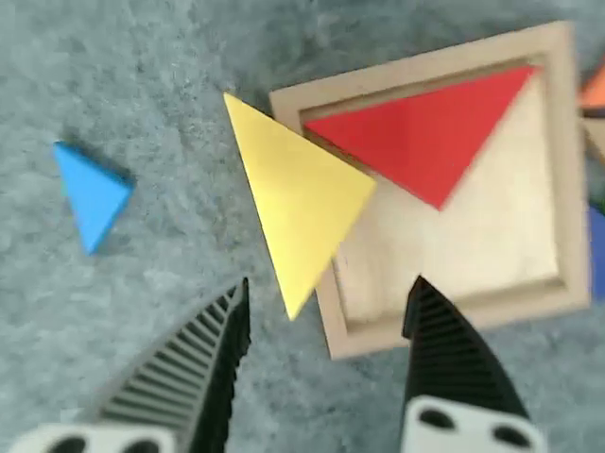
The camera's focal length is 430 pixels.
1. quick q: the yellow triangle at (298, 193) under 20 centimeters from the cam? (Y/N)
Y.
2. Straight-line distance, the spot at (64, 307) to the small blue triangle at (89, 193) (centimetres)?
5.7 centimeters.
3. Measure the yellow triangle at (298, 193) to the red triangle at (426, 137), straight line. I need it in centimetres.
6.0 centimeters.
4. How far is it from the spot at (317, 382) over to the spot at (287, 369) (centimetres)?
1.6 centimeters.
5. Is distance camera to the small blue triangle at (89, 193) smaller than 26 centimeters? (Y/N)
Y.
